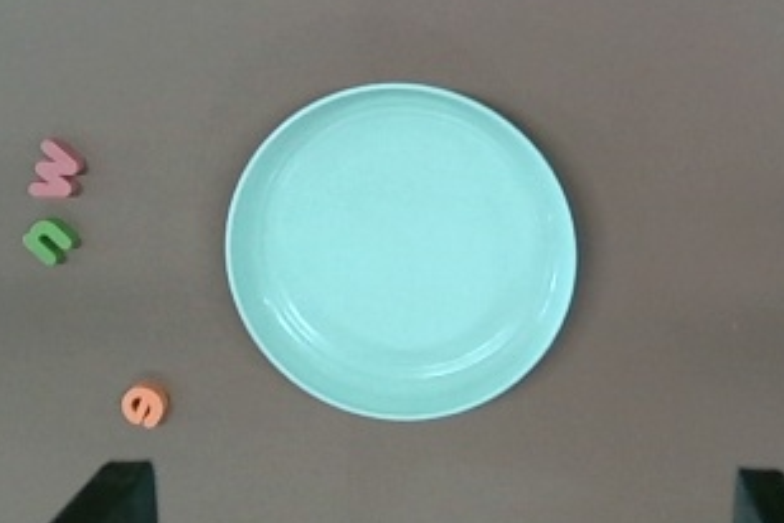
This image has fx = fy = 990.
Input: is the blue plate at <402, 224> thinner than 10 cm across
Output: no
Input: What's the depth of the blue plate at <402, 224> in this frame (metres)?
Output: 0.572 m
